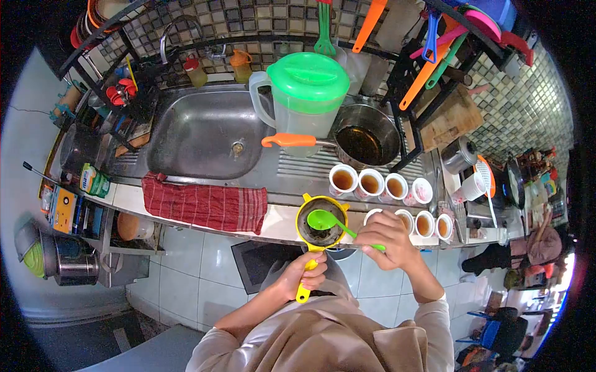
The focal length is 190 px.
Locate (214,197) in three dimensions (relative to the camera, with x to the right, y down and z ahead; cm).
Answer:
(-20.6, 1.6, 49.0)

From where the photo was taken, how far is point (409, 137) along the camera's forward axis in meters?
0.44

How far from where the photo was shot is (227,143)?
0.70 meters

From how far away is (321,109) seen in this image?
35.7 centimetres

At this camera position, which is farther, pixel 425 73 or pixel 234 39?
pixel 234 39

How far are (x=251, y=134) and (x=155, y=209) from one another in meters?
0.45

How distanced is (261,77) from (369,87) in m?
0.43

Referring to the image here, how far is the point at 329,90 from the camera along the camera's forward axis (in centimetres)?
31.8

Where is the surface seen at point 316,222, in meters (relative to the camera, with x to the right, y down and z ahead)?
(0.050, 0.061, 0.369)

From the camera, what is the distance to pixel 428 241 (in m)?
0.47

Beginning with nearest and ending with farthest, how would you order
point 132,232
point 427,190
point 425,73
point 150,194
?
point 425,73 → point 427,190 → point 150,194 → point 132,232

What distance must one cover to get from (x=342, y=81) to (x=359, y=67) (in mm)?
228

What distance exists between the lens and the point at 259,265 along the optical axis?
4.197ft

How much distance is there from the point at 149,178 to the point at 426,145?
0.81 meters

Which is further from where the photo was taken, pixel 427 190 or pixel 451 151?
pixel 451 151

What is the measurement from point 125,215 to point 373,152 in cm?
157.2

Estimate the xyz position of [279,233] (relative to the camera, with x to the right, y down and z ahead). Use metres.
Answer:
(-0.028, 0.106, 0.475)

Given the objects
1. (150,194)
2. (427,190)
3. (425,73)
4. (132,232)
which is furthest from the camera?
(132,232)

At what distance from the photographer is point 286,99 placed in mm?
363

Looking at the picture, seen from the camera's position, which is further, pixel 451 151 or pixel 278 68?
pixel 451 151

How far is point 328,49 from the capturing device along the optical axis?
285mm

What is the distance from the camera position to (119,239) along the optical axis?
931 millimetres

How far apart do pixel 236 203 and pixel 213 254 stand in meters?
1.01
